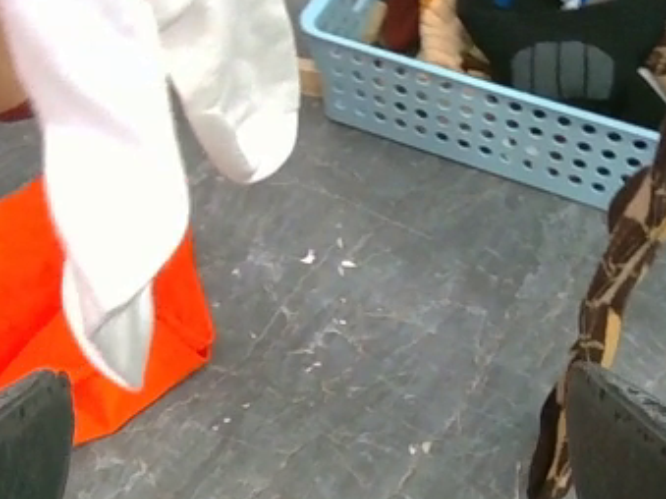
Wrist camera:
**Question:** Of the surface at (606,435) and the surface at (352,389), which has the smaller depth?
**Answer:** The surface at (606,435).

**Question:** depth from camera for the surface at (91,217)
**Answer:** ~0.189 metres.

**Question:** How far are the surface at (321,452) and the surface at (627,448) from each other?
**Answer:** ~0.355 metres.

